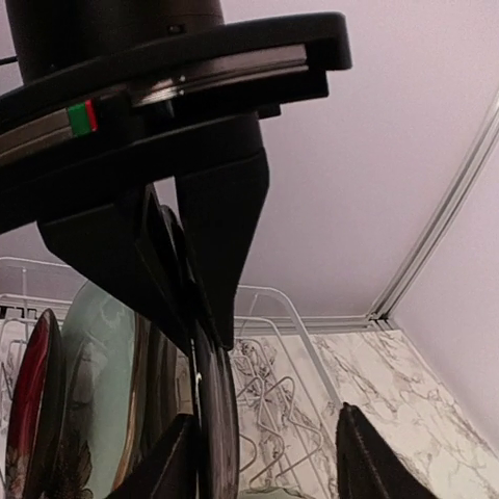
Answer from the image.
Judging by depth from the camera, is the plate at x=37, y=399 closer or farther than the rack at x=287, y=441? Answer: closer
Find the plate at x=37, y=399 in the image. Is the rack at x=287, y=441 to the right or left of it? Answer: right
